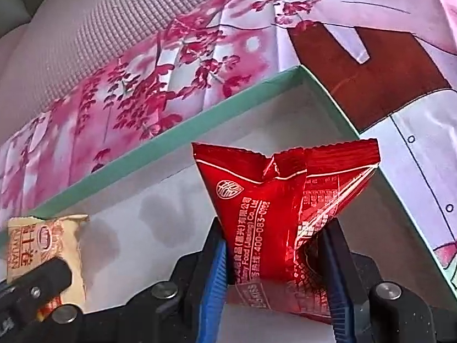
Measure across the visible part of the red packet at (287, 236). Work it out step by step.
Actual size ≈ 5.8 cm
Endpoints: (286, 150), (289, 310)
Size in pixels = √((289 - 286)² + (310 - 150)²) = 160 px
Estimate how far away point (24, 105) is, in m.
0.35
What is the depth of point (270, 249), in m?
0.10
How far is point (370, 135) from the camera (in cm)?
18.0
